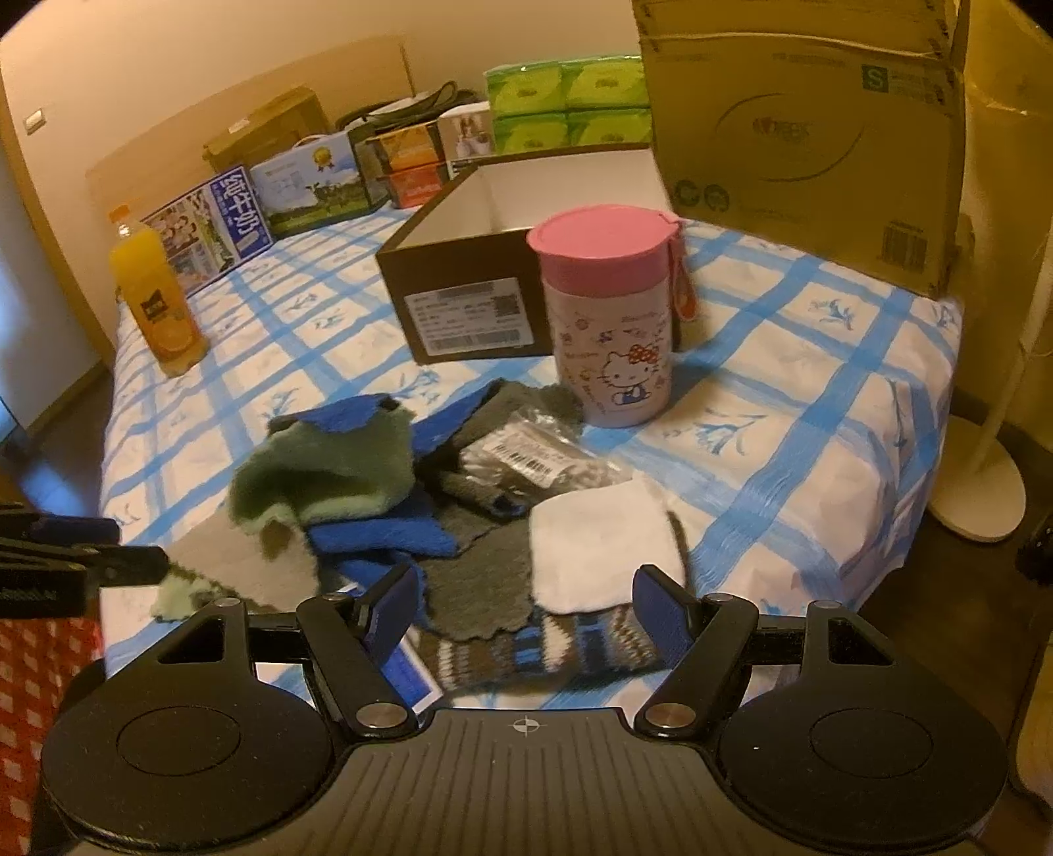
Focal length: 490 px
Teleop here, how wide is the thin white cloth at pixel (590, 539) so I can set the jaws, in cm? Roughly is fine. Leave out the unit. 7
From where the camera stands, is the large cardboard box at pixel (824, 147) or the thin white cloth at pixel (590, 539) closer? thin white cloth
